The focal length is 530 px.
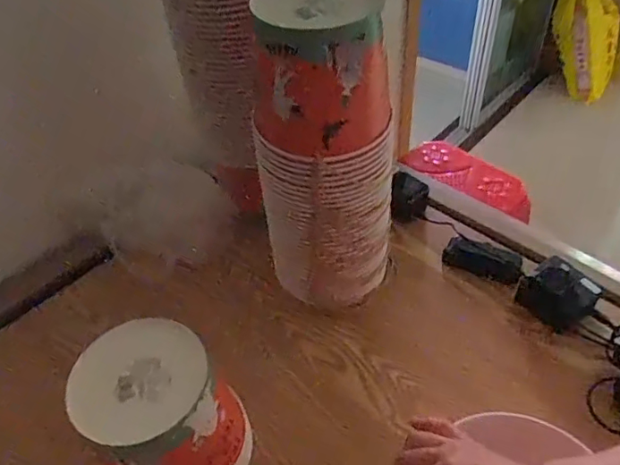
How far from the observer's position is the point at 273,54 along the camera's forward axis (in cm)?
48.9

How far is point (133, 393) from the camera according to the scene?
0.479 metres

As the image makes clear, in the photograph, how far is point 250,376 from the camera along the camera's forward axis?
2.201 ft

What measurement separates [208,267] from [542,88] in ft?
6.506

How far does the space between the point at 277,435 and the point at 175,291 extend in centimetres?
26.9

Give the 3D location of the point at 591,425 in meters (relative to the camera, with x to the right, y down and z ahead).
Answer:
(0.315, 0.216, 0.588)

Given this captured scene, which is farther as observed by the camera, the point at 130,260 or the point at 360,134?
the point at 130,260

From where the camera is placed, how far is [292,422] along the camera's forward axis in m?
0.631

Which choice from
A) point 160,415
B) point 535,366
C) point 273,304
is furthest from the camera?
point 273,304

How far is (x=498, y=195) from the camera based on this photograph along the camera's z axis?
3.655 feet

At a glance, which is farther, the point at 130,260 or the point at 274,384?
the point at 130,260

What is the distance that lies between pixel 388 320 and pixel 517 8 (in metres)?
1.794

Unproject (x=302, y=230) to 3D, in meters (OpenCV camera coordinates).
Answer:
(-0.009, -0.003, 0.629)

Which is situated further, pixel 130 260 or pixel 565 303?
pixel 130 260

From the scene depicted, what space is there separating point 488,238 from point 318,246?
11.82 inches

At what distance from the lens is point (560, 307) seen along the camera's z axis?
0.680 m

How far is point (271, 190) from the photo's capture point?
2.008 ft

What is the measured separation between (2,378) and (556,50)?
2.153 m

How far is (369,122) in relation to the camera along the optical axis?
53.2 centimetres

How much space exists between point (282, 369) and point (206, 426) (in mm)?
203

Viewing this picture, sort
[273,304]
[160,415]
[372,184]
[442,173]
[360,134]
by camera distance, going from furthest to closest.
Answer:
[442,173] → [273,304] → [372,184] → [360,134] → [160,415]

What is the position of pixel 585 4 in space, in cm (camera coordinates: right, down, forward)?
(96.8, -80.0, 184.5)

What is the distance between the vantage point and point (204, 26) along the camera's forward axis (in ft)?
2.063
